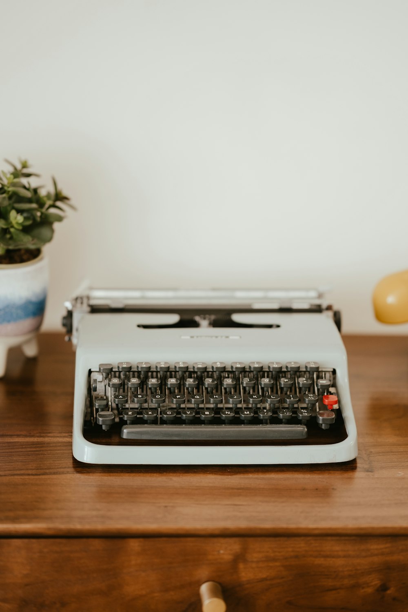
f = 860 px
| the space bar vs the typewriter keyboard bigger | typewriter keyboard |
